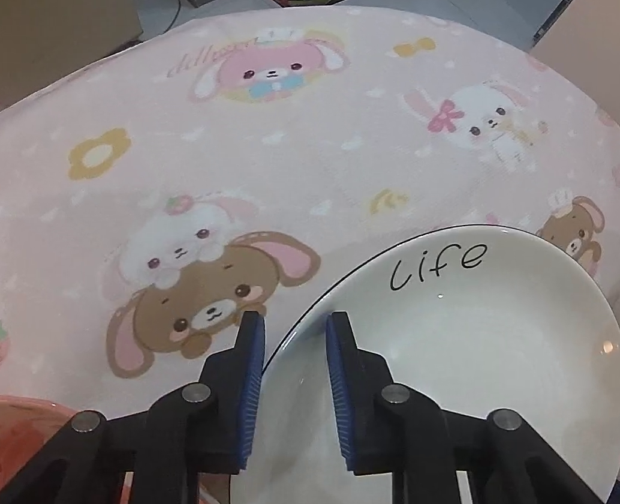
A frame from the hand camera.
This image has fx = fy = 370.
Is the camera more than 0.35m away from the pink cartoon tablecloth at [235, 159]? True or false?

False

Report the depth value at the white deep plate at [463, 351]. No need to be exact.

Estimated at 0.15m.

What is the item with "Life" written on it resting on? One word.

Tablecloth

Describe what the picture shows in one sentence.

A dark two-finger gripper is over a pastel pink cloth printed with cartoon puppies, with a white plate marked "Life" on the right and part of a reddish-orange item at the lower left.

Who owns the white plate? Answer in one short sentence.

I can't tell who owns it from the photo.

